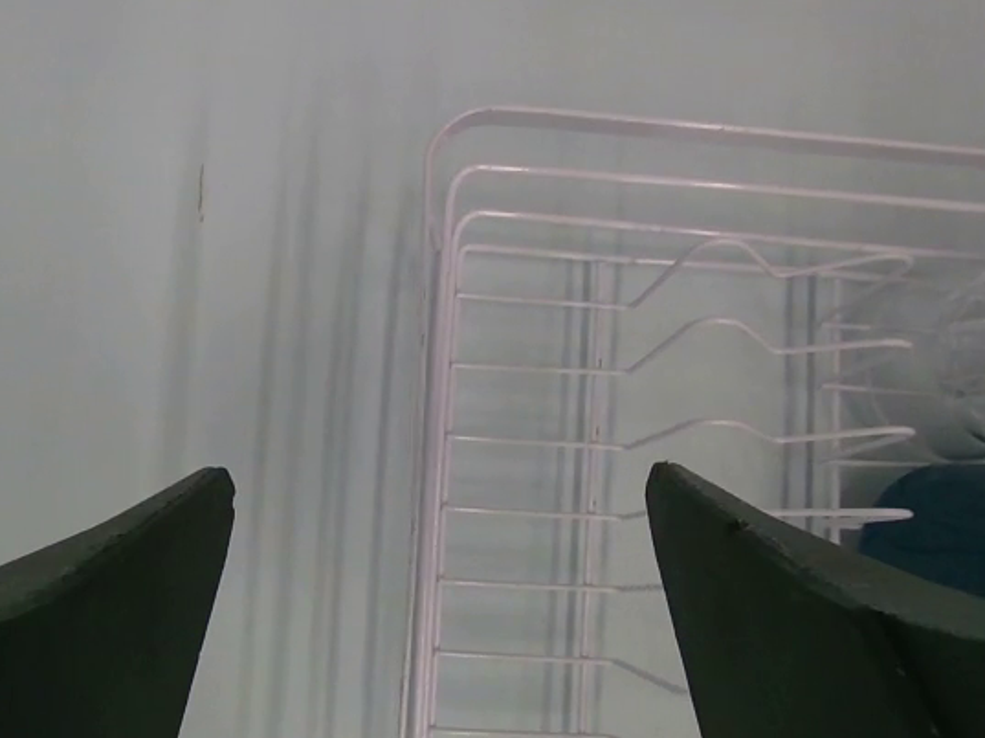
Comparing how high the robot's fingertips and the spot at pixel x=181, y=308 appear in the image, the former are lower.
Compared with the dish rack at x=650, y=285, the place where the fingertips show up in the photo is lower.
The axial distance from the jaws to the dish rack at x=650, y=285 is 0.168 metres.
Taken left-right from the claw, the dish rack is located 0.096 metres right.
